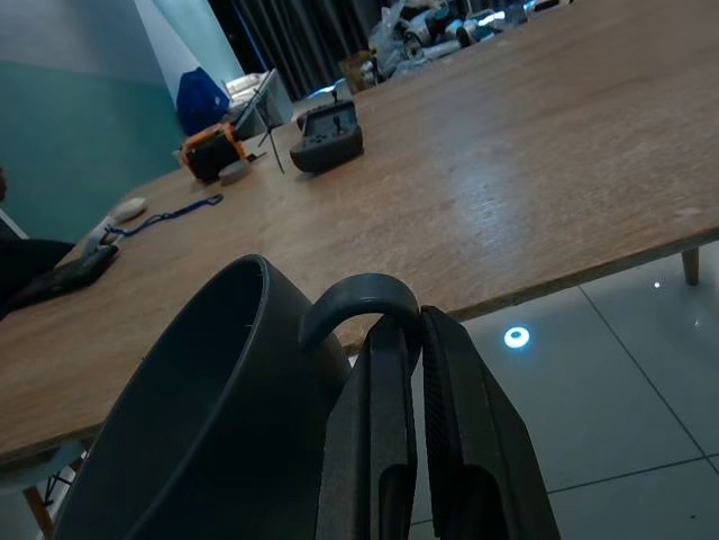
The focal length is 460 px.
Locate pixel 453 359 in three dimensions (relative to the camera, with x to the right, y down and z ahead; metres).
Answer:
(0.017, 0.018, 0.084)

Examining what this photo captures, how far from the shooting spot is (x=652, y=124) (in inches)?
12.60

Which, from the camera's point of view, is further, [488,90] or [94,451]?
[488,90]

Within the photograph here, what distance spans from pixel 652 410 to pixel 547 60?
64.2 centimetres

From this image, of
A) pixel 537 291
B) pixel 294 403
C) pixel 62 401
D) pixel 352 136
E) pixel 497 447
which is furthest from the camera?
pixel 352 136

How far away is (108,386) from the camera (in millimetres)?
324

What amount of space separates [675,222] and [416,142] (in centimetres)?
30.1

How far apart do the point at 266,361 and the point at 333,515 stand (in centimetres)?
4.5

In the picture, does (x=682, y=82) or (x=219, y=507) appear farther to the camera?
(x=682, y=82)

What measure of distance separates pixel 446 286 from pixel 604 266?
78mm

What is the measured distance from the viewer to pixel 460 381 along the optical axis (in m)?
0.078

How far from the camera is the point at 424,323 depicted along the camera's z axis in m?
0.100

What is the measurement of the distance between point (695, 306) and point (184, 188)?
105.8 cm

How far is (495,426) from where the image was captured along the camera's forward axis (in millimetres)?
72

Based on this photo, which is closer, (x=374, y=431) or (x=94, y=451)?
(x=374, y=431)

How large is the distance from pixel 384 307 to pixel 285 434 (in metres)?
0.035

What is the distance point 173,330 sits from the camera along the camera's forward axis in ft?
0.568

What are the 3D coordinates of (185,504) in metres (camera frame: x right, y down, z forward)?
(-0.033, 0.045, 0.086)

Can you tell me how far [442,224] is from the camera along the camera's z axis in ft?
1.028

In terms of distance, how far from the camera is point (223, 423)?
0.295 feet

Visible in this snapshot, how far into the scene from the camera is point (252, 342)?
0.329ft

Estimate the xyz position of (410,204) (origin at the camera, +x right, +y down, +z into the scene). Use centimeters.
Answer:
(3.9, -4.8, 36.7)

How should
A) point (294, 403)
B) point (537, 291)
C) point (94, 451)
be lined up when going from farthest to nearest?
point (537, 291) > point (94, 451) > point (294, 403)
